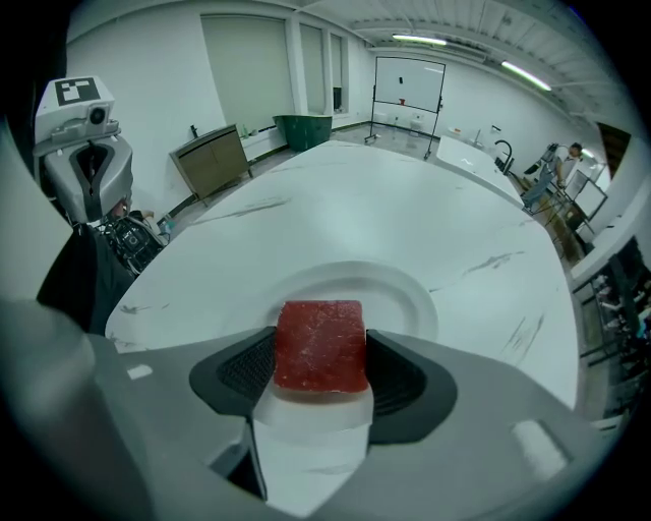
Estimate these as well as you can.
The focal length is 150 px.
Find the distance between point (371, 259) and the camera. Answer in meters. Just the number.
0.167
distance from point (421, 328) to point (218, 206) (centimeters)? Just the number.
34.5
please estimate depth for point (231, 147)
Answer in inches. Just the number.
59.5
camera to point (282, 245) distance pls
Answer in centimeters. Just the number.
18.4
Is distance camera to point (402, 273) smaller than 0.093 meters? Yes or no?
no
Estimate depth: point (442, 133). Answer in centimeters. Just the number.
286.4
